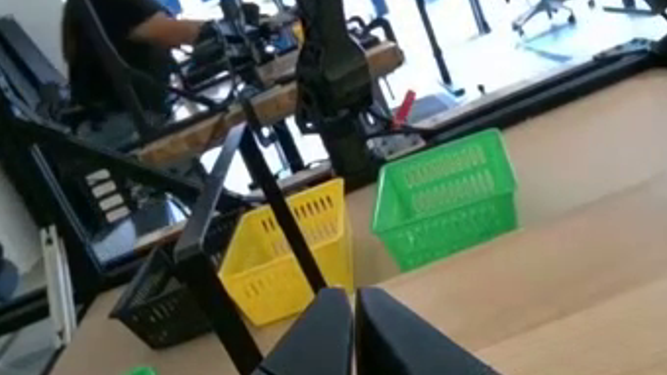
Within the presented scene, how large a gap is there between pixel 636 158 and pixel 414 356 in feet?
2.254

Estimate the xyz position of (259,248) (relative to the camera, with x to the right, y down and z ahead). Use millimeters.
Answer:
(-90, 74, 763)

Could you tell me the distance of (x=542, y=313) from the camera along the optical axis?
0.415 metres

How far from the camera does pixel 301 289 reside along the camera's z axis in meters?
0.617

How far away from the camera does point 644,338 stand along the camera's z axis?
1.171ft

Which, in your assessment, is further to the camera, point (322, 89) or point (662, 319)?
point (322, 89)

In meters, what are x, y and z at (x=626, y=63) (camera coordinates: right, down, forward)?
(0.420, -0.176, 0.936)

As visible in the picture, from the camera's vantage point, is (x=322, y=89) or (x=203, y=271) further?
(x=322, y=89)

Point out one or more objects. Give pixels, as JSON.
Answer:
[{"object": "person", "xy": [112, 0]}]

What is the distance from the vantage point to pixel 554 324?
39.9 cm

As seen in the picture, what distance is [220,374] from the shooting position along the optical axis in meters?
0.579

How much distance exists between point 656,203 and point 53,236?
754mm

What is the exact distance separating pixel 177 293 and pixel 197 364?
83 millimetres

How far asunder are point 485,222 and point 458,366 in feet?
1.756

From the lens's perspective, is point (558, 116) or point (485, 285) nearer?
point (485, 285)

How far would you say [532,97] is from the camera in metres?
0.961

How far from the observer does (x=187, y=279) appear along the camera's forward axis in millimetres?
212

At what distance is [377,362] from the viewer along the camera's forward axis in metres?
0.086
